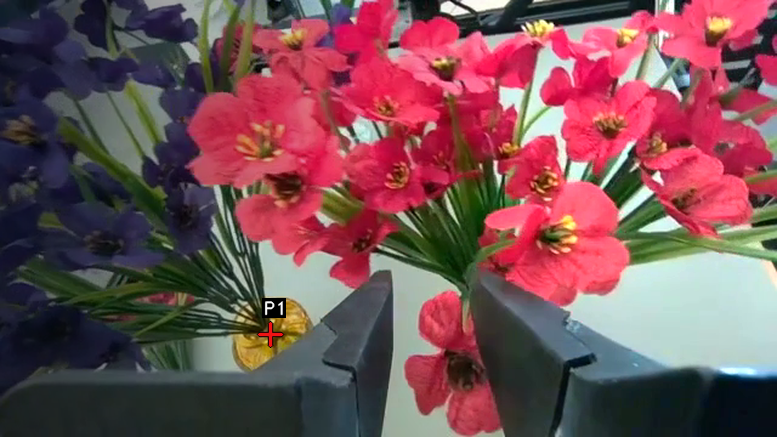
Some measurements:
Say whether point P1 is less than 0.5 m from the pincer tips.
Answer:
yes
